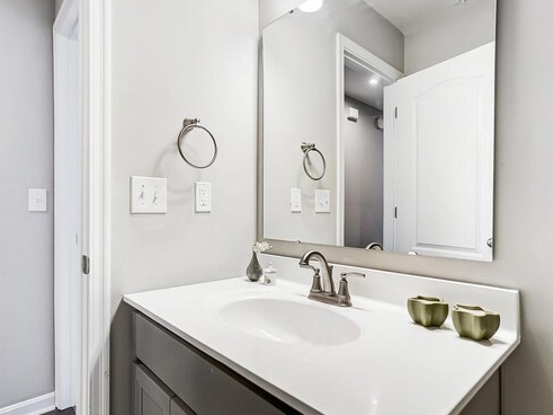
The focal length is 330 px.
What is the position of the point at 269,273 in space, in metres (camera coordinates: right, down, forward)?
(-0.03, 0.25, 1.23)

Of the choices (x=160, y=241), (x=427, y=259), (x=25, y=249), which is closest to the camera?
(x=427, y=259)

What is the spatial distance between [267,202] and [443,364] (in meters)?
0.93

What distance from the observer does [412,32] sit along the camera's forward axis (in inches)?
38.9

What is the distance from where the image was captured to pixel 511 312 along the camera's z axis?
766mm

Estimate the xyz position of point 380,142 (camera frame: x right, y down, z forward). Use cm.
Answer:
(33, -20, 106)

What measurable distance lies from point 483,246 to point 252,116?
100 centimetres

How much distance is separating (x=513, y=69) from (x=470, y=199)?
1.05 ft

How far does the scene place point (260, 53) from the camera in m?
1.48

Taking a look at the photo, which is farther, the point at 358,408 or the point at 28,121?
the point at 28,121

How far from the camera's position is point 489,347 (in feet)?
2.22

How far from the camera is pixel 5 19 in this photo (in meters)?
1.64

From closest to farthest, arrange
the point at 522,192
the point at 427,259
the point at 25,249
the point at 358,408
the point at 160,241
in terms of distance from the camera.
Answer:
the point at 358,408, the point at 522,192, the point at 427,259, the point at 160,241, the point at 25,249

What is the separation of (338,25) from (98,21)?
792mm

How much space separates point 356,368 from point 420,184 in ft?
1.96

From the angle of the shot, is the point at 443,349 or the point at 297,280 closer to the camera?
the point at 443,349

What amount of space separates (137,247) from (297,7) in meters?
1.08

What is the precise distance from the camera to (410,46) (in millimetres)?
992

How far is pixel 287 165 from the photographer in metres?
1.35

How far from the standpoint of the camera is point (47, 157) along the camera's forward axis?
5.70 ft

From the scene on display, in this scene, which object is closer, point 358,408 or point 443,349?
point 358,408

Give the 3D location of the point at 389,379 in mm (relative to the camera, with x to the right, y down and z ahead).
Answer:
(185, 283, 539)

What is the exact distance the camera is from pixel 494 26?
82 centimetres
